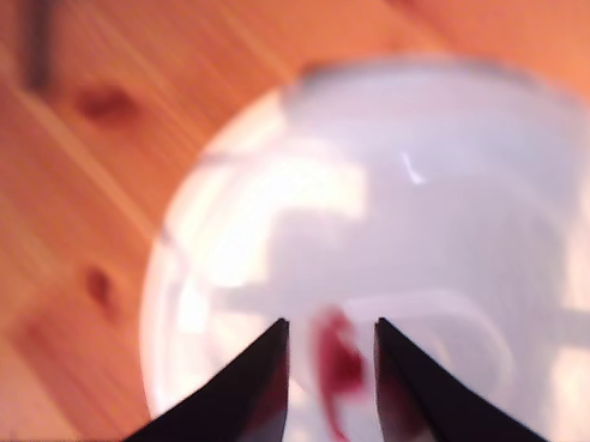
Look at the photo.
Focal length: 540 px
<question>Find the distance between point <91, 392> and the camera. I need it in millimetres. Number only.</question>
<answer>259</answer>
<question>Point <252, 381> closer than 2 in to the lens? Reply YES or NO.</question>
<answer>NO.</answer>
